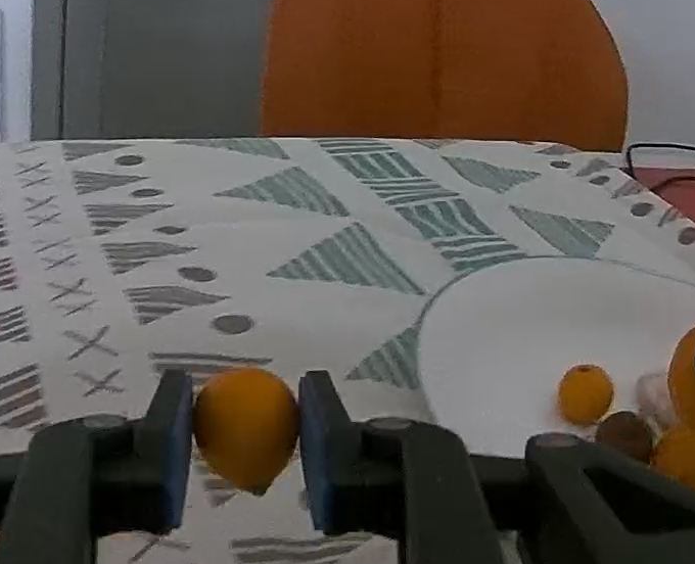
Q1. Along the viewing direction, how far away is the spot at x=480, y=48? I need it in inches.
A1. 33.8 in

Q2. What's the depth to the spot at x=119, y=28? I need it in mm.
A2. 1571 mm

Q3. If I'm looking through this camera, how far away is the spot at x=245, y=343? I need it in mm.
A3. 325 mm

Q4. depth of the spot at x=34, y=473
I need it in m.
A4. 0.083 m

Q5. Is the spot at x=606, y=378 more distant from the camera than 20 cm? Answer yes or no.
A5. Yes

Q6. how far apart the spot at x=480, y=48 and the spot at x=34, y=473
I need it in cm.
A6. 85.2 cm

